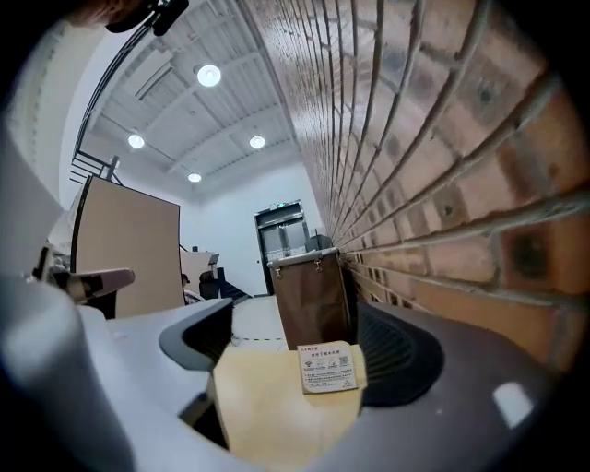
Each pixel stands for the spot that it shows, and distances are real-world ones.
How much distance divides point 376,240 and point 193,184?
720.5 cm

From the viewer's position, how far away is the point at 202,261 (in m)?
3.18

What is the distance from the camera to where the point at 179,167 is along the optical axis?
13.939ft

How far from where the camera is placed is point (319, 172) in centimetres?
124.4

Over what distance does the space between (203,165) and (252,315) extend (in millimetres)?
5716

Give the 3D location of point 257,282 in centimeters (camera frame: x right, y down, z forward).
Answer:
(-128.2, 166.9, 453.6)

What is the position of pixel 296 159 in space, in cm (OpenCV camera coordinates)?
(4.5, -273.7, 480.7)

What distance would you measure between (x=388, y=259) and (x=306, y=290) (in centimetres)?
48.6

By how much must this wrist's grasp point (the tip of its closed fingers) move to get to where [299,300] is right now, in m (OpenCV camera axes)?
(0.028, 0.300, 0.594)

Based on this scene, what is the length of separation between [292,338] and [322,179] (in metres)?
1.24

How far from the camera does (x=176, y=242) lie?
1.08 m

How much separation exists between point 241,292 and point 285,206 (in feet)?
10.93

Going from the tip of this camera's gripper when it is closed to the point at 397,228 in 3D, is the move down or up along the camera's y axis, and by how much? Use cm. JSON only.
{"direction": "up", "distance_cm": 6.4}

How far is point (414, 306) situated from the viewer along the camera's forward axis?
20.8 centimetres

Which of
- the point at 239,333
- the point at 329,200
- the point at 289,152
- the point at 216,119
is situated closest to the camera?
the point at 329,200

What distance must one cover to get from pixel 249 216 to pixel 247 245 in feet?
3.50

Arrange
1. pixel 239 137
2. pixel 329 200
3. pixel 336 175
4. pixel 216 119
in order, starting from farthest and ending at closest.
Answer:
1. pixel 239 137
2. pixel 216 119
3. pixel 329 200
4. pixel 336 175

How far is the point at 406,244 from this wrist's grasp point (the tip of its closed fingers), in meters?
0.24

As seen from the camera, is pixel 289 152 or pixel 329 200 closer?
pixel 329 200

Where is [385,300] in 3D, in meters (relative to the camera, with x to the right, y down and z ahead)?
(0.279, 0.205, 0.362)

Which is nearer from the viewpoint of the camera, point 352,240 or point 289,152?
point 352,240

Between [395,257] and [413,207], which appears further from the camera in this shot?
[395,257]

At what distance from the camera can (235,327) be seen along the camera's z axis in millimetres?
2146

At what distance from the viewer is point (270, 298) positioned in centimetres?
421.9

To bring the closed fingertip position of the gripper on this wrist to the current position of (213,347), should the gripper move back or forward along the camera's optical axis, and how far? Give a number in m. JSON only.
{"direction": "back", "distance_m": 0.050}

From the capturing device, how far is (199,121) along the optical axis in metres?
3.04

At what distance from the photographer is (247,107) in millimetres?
3203
